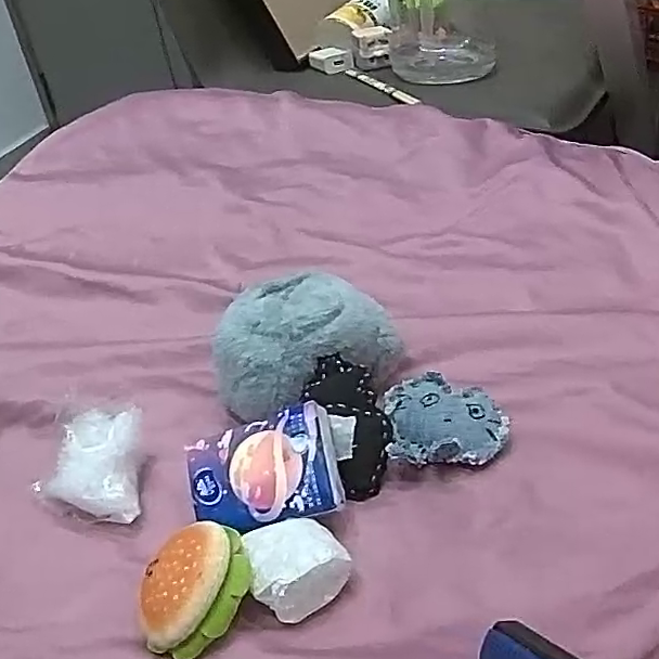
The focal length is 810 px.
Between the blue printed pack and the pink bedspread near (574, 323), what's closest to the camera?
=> blue printed pack
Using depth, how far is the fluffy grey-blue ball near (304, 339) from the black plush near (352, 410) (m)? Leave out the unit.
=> 0.043
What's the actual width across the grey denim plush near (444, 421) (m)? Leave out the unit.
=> 0.065
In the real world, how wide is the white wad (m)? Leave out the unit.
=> 0.045
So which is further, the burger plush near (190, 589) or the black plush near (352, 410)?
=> black plush
